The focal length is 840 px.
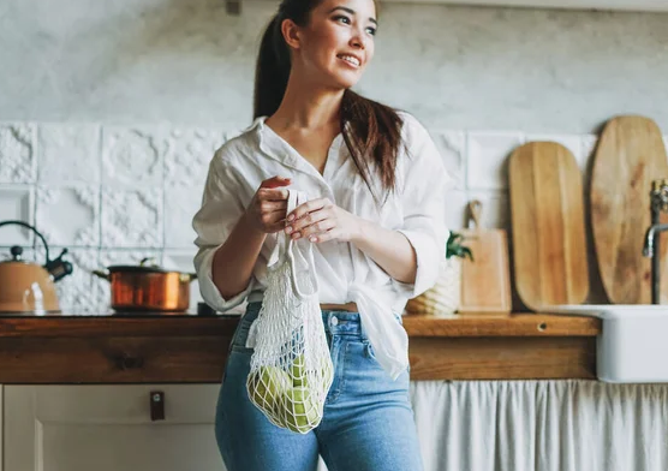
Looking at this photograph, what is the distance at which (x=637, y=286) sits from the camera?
2178 millimetres

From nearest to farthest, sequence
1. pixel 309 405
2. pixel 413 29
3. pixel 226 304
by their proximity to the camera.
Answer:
1. pixel 309 405
2. pixel 226 304
3. pixel 413 29

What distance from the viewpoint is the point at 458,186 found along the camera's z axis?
2.22 meters

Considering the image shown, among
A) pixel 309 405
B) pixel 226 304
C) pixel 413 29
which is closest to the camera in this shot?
pixel 309 405

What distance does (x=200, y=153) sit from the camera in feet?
7.06

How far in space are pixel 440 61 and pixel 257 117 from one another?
0.80 m

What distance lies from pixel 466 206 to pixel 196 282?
732 millimetres

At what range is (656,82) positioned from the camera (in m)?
2.28

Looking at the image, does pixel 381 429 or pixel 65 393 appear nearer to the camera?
pixel 381 429

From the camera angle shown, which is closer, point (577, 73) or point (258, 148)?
point (258, 148)

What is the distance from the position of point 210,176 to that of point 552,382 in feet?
2.54

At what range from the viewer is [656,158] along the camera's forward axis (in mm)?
2226

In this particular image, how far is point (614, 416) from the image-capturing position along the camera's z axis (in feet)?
5.42

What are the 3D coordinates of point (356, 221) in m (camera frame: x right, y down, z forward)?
(0.03, -0.02, 1.26)

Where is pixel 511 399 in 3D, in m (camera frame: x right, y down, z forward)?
(0.35, 0.32, 1.64)

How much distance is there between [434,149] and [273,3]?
0.94 metres

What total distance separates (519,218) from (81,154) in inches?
44.5

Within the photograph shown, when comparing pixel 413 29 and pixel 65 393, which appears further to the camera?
pixel 413 29

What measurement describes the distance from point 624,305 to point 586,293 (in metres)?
0.10

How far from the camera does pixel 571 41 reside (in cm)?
226

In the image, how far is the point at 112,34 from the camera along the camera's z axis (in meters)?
2.16

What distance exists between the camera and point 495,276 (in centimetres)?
214

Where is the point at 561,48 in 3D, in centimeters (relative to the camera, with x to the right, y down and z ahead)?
(61, -50, 226)
